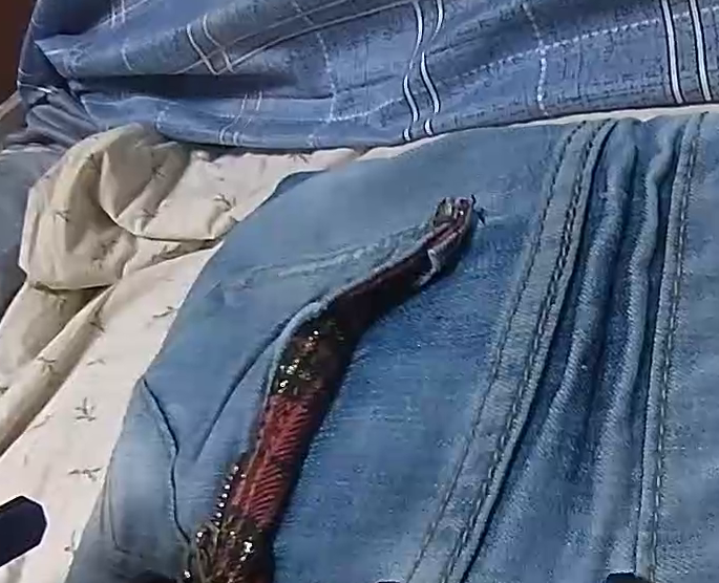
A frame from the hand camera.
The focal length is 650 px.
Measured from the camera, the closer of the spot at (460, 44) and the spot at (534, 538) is the spot at (534, 538).
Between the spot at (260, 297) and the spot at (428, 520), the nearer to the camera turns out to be the spot at (428, 520).
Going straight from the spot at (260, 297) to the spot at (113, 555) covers 3.5 inches.
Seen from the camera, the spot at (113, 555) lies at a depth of 6.7 inches.
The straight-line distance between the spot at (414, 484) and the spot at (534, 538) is 1.0 inches.
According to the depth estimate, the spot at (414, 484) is 4.8 inches from the camera.
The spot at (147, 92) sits 20.1 inches from the camera.
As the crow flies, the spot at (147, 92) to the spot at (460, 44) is 11.2 inches.
